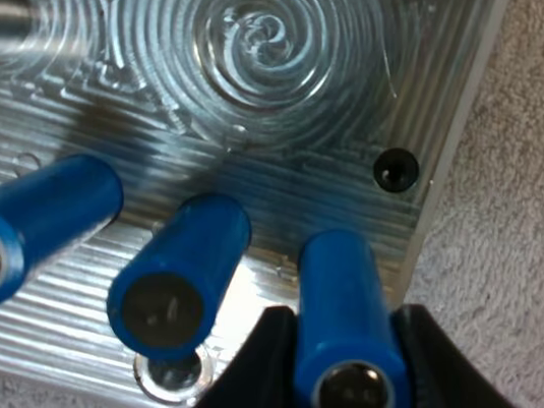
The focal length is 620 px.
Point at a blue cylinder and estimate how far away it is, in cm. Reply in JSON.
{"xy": [46, 210], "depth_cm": 11.3}
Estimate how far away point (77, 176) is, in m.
0.13
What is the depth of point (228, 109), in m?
0.14
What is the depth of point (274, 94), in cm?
14.2
